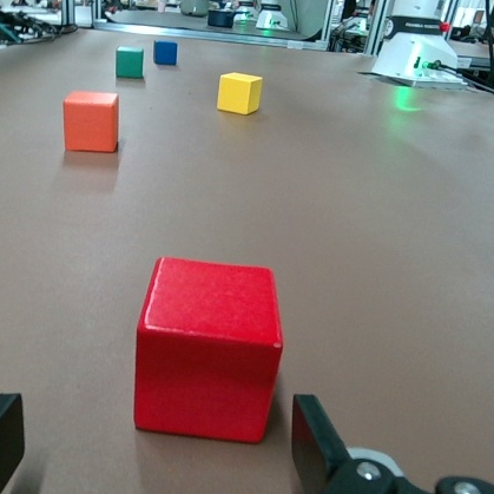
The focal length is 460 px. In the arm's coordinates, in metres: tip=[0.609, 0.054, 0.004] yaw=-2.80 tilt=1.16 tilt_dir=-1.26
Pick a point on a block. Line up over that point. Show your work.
Block: pixel (209, 328)
Where the gripper would land: (159, 405)
Offset right in the image ~ 0.016 m
Offset up in the image ~ 0.006 m
Image right, in the arm's axes = (cos(yaw), sin(yaw)) = (cos(-2.80), sin(-2.80)) = (-0.942, -0.335)
Image up, in the arm's axes = (-sin(yaw), cos(yaw)) = (0.335, -0.942)
Move = offset right * image right + offset up * image up = 0.016 * (-0.942, -0.335) + 0.006 * (0.335, -0.942) = (-0.013, -0.011) m
Goal = tip + move = (0.609, 0.054) + (-0.013, -0.011) = (0.596, 0.043) m
Length of the move = sqrt((-0.013)**2 + (-0.011)**2) = 0.017 m
Lined up already (within 0.02 m)? 0.017 < 0.02, so yes
